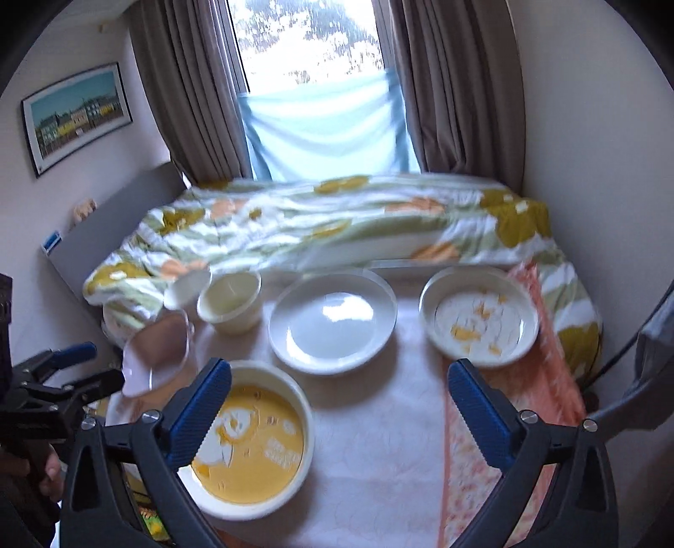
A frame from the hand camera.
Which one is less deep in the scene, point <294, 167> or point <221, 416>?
point <221, 416>
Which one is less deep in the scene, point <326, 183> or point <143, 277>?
point <143, 277>
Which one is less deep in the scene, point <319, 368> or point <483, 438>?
point <483, 438>
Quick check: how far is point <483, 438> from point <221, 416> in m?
0.313 m
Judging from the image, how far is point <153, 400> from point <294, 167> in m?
1.532 m
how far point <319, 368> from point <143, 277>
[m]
0.924 m
